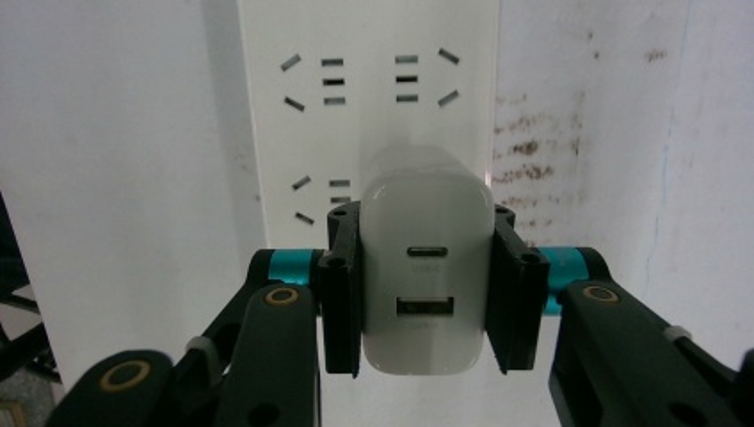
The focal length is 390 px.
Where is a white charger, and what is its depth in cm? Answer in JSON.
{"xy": [427, 205], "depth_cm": 8.6}
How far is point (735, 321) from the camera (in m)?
0.186
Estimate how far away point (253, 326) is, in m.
0.063
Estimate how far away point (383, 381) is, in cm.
20.1
